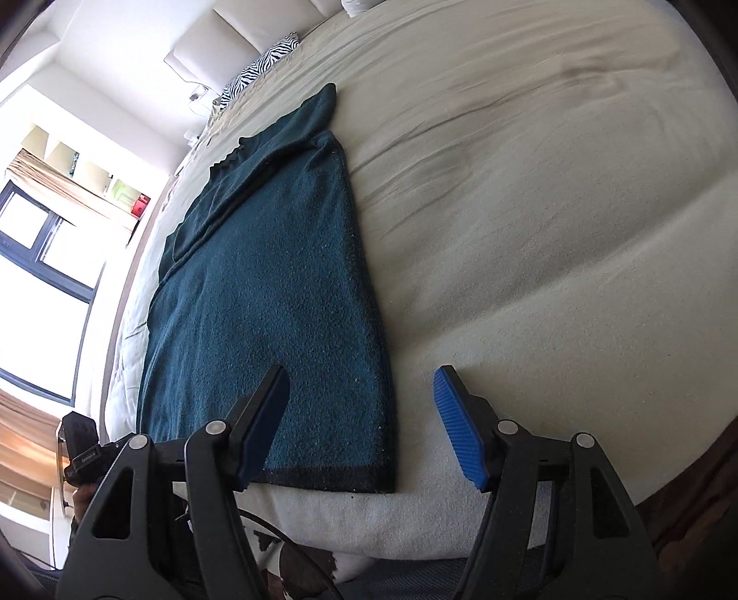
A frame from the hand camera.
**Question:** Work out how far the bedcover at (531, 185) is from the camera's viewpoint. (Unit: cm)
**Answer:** 14.6 cm

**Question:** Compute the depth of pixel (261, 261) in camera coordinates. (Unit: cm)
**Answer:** 27.3 cm

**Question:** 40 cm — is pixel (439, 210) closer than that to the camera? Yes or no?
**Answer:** yes

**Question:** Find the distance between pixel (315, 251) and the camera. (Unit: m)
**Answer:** 0.232 m

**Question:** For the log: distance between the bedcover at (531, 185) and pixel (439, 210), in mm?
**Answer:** 65 mm

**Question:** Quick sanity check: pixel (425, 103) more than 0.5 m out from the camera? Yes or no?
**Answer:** no

